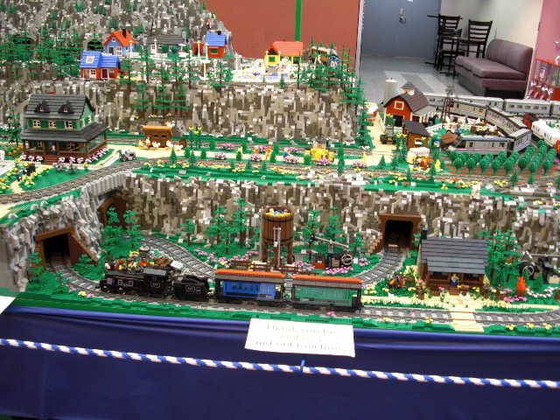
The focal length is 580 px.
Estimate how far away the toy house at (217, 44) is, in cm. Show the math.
Edge pixels: (217, 30), (217, 58)
Actual size: about 14.0 cm
Size in pixels = 58 - 30 = 28 px
Depth = focal length * actual size / size in pixels = 580 * 14.0 / 28 = 290.0 cm
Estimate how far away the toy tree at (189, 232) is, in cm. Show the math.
Edge pixels: (193, 220), (187, 245)
Actual size: about 9.1 cm
Size in pixels = sqrt((193 - 187)^2 + (245 - 220)^2) = 26 px
Depth = focal length * actual size / size in pixels = 580 * 9.1 / 26 = 203.0 cm
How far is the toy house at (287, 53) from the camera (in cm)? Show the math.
Edge pixels: (264, 54), (303, 52)
Actual size: about 20.4 cm
Size in pixels = sqrt((303 - 264)^2 + (54 - 52)^2) = 39 px
Depth = focal length * actual size / size in pixels = 580 * 20.4 / 39 = 303.4 cm
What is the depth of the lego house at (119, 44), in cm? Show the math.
Edge pixels: (103, 42), (136, 42)
Actual size: about 16.9 cm
Size in pixels = 136 - 103 = 33 px
Depth = focal length * actual size / size in pixels = 580 * 16.9 / 33 = 297.0 cm
